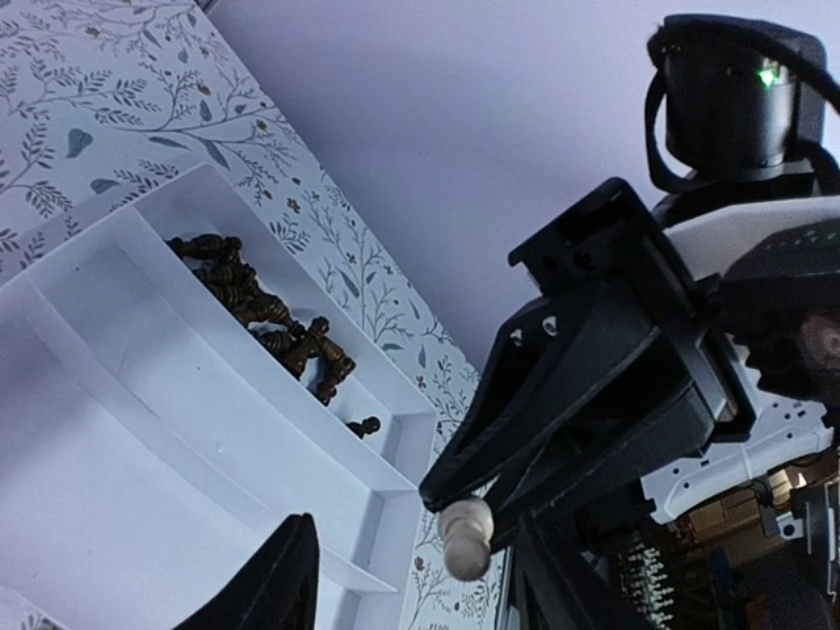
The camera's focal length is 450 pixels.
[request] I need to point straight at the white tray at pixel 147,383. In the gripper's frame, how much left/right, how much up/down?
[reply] It's 14.3 centimetres to the left and 3.7 centimetres down.
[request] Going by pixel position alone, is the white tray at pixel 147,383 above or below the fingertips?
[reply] In the picture, the white tray at pixel 147,383 is above the fingertips.
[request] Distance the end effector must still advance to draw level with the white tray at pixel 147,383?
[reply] Looks like 10.6 centimetres.
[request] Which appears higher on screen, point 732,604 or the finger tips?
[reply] In the picture, the finger tips appear higher than point 732,604.
